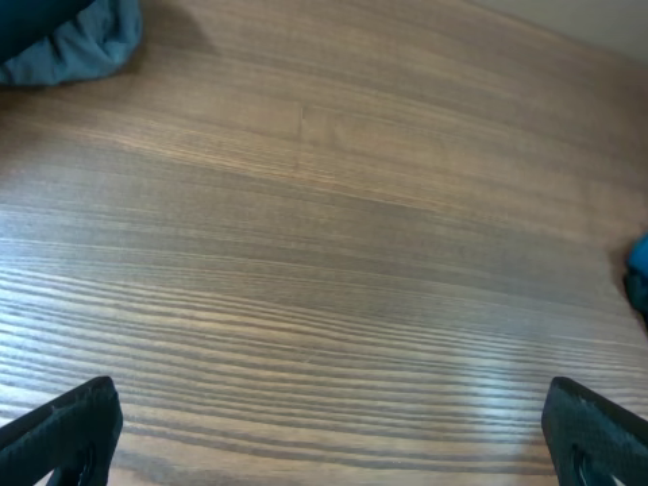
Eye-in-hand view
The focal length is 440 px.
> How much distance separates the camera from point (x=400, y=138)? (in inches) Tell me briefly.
From the viewpoint of this photo, point (x=400, y=138) is 19.1 in away.
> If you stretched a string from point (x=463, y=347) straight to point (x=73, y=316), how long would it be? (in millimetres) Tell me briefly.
Measured in 3D, the distance from point (x=463, y=347) to point (x=73, y=316) is 322 mm.
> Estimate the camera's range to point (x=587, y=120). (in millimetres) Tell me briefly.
Point (x=587, y=120) lies at roughly 609 mm from the camera.
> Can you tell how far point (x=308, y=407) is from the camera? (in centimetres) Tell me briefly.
From where the picture was taken, point (x=308, y=407) is about 33.8 cm away.
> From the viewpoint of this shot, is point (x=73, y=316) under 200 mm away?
No.
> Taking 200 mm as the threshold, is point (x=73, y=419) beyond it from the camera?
No.
